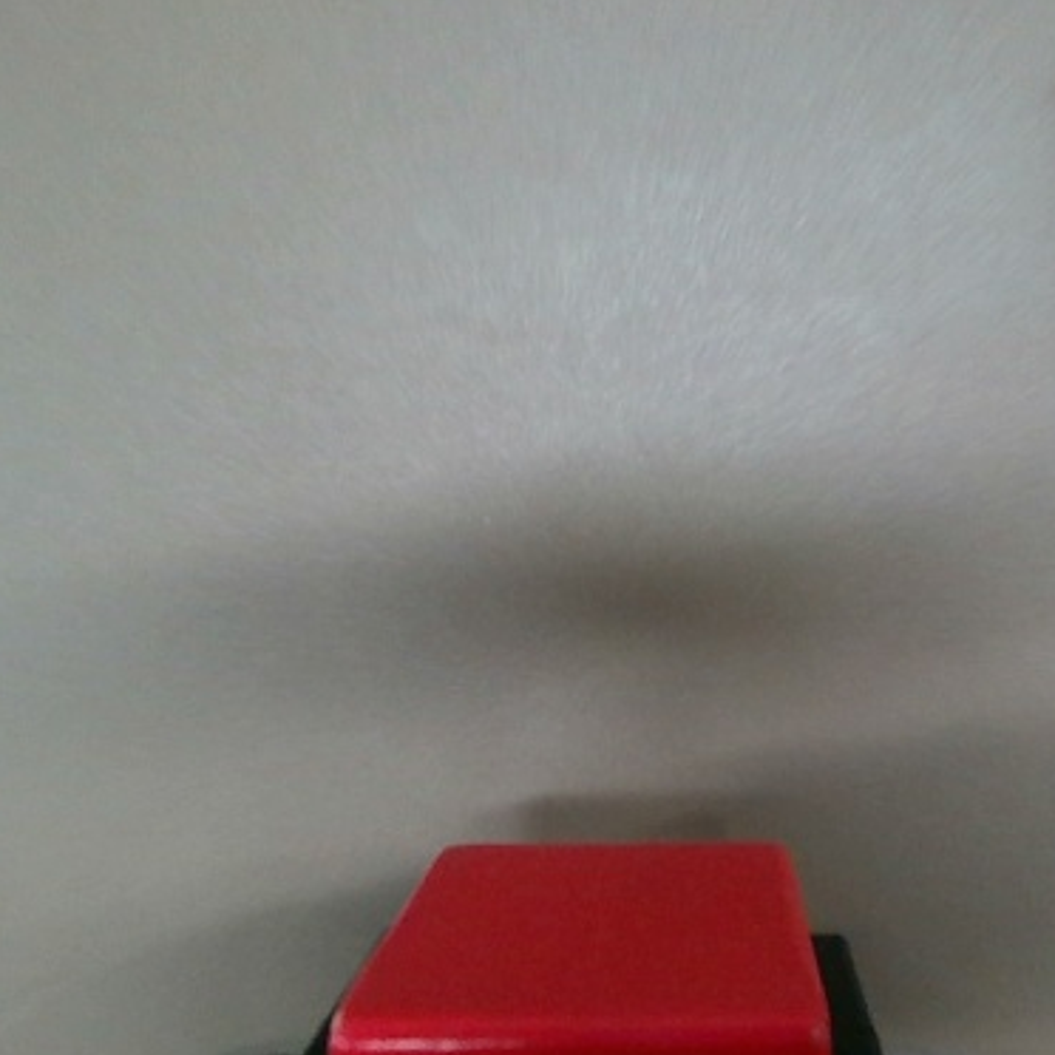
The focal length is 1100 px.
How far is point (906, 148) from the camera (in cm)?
17.0
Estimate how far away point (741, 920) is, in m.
0.132
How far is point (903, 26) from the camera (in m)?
0.168
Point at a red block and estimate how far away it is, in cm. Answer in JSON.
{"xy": [579, 1042], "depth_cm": 10.9}
